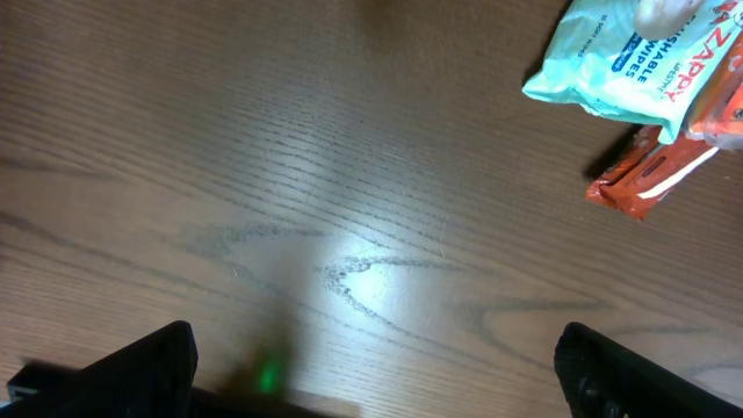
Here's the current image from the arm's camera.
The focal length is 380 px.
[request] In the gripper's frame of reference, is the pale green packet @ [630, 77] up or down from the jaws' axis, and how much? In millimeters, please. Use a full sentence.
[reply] The up/down move of the end effector in its own frame that lines it up with the pale green packet @ [630, 77] is 50 mm up.
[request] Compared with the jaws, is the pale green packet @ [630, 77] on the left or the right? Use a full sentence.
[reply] Relative to the end effector, the pale green packet @ [630, 77] falls on the right.
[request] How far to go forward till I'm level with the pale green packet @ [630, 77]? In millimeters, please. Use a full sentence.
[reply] Along where the gripper points, the separation between its tips and the pale green packet @ [630, 77] is 124 mm.
